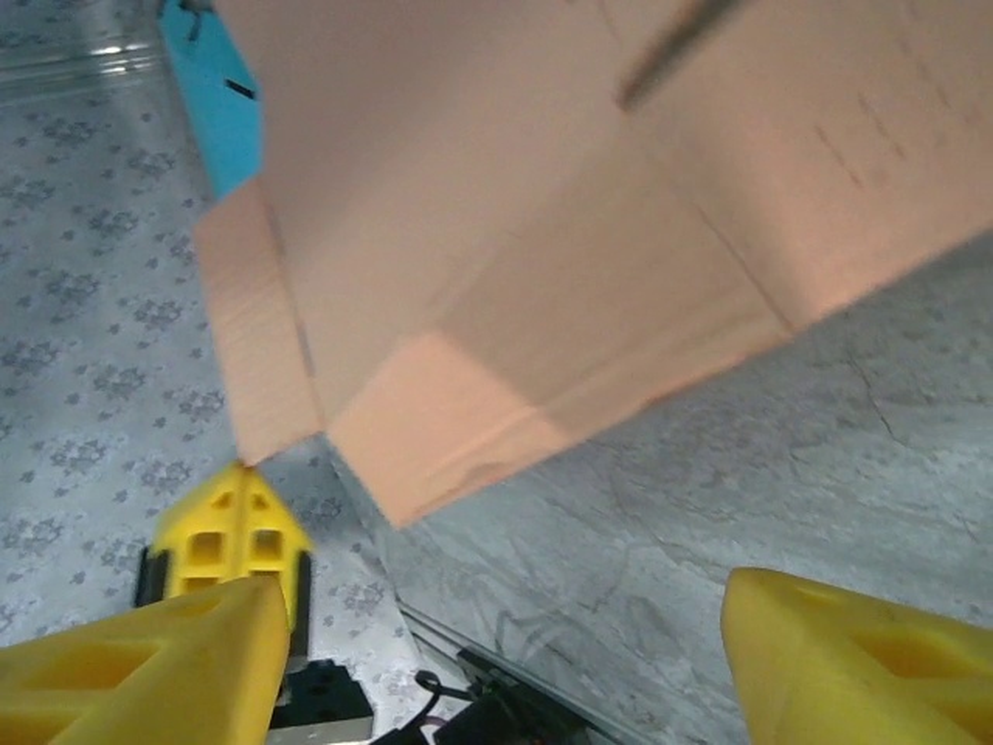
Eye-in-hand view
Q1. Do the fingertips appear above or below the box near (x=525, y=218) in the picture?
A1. below

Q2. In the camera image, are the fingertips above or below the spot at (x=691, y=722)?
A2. above

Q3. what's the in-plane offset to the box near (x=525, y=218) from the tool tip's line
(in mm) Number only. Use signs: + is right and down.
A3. (4, -52)

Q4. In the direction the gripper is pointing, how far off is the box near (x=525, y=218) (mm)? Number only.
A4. 36

